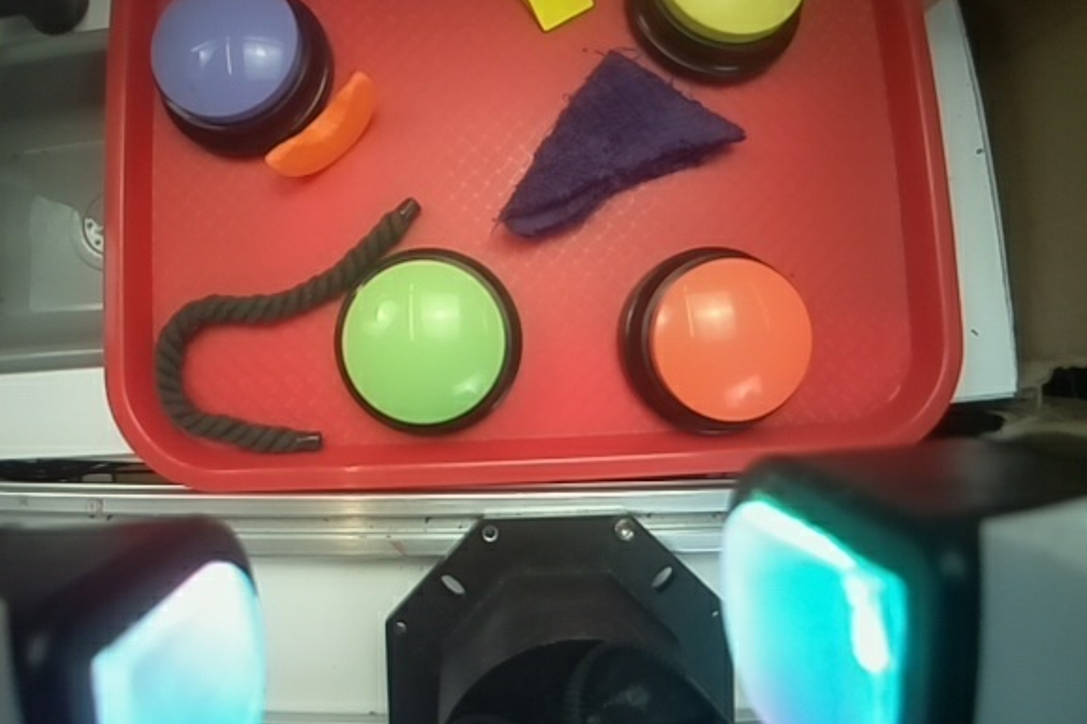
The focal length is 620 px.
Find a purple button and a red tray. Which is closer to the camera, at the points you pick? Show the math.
Purple button: at (224, 38), depth ≈ 27.8 cm
Red tray: at (832, 192), depth ≈ 30.8 cm
Compare the depths: 27.8 < 30.8
Closer: purple button
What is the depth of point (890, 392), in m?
0.302
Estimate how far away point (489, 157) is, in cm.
30.6
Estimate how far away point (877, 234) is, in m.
0.308
